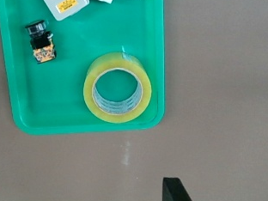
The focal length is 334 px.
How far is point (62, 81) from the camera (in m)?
0.592
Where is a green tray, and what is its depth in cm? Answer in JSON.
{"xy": [68, 98], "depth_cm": 60.0}
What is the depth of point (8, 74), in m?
0.561
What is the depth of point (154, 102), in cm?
57.7
